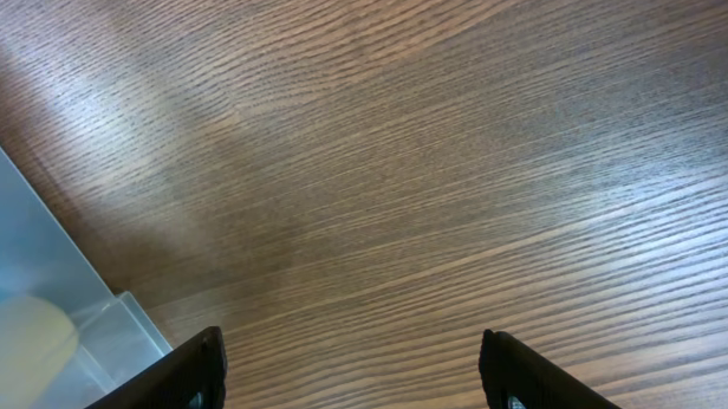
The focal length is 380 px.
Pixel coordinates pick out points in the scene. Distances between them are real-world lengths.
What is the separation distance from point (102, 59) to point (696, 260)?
0.350m

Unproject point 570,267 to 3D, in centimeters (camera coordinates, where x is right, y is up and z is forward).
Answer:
(12.3, -3.8, 22.7)

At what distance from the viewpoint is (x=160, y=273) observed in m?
0.251

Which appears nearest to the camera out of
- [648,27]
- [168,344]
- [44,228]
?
[648,27]

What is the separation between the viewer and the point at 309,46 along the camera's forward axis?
0.630ft

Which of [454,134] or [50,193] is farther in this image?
[50,193]

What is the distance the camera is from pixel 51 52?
20.3cm

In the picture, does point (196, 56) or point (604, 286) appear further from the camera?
point (604, 286)

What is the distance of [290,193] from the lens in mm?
223

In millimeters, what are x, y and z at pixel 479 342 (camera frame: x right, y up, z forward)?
(76, -91, 253)

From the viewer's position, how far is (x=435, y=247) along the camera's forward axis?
0.752 feet

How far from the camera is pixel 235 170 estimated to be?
22.0cm

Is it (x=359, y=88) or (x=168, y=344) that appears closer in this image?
(x=359, y=88)

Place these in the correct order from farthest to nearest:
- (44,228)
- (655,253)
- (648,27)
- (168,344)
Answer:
1. (168,344)
2. (44,228)
3. (655,253)
4. (648,27)

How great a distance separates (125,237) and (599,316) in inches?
11.98

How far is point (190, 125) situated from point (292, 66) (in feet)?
0.220

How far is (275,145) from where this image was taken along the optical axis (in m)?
0.213

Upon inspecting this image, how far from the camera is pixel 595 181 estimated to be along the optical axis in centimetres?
20.7

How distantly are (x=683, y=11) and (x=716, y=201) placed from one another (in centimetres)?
10.3

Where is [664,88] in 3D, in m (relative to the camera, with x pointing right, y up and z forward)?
(0.148, 0.057, 0.187)

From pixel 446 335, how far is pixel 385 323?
0.133 ft

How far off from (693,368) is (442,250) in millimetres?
187

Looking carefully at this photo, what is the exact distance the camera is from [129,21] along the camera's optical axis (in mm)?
194
